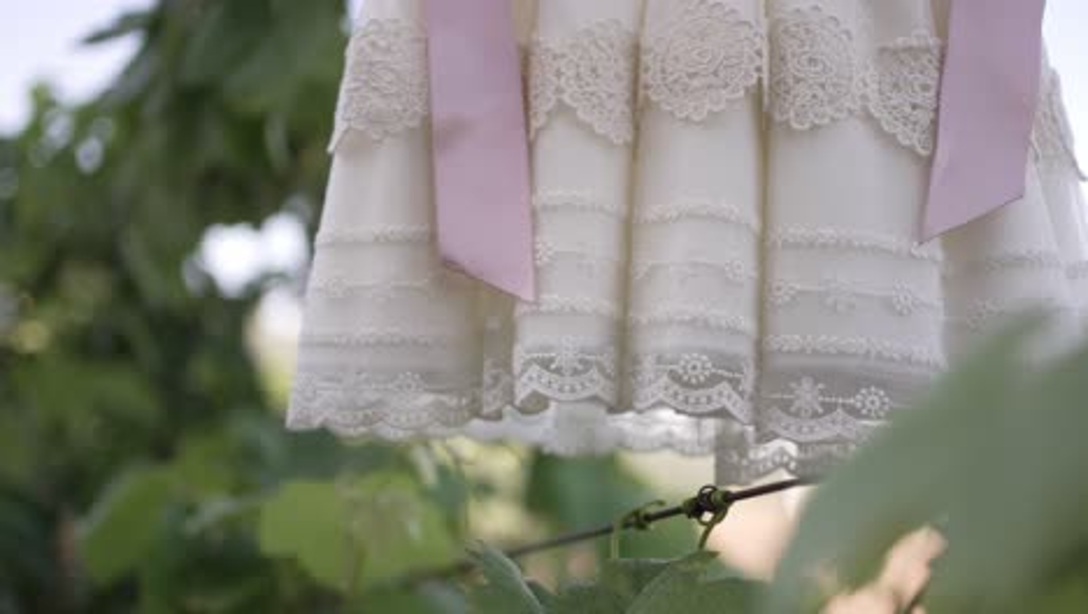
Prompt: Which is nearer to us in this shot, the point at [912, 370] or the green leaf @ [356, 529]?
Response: The point at [912, 370]

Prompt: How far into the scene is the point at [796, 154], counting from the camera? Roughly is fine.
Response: 84 cm

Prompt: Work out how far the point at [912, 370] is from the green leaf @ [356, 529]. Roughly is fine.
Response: 49 cm

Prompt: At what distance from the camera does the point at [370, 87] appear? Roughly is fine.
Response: 88 cm

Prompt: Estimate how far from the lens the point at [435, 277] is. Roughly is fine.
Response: 87 cm

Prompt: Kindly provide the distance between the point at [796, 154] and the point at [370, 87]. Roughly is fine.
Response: 20 cm

